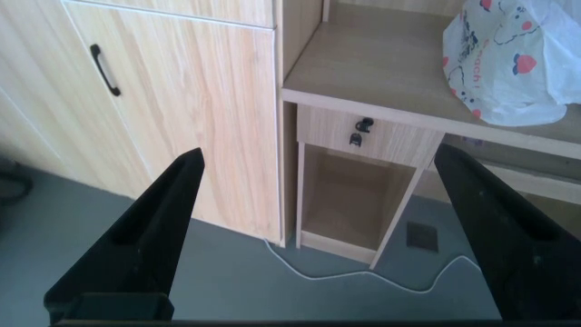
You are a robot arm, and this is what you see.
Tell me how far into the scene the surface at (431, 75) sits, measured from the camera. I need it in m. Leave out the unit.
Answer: 0.606
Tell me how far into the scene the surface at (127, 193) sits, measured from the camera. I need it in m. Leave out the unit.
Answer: 1.069
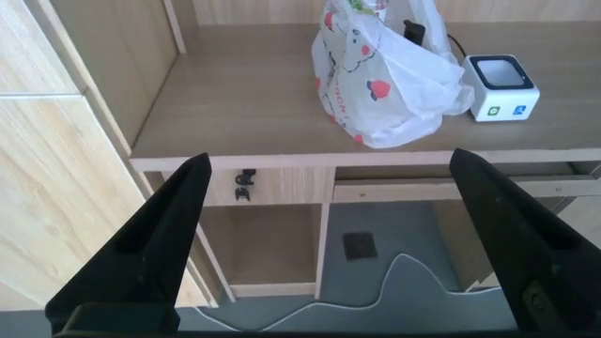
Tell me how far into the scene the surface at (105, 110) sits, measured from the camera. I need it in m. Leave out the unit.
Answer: 0.420
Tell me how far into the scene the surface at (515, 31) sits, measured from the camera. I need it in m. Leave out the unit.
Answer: 0.747
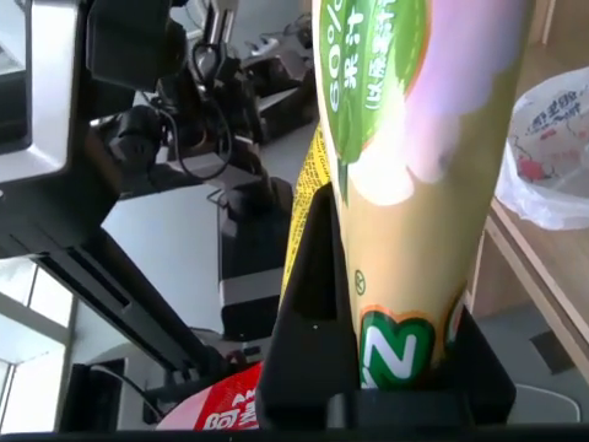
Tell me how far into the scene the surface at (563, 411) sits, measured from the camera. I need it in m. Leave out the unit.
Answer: 1.010
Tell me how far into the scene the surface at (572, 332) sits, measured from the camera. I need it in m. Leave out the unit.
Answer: 0.553
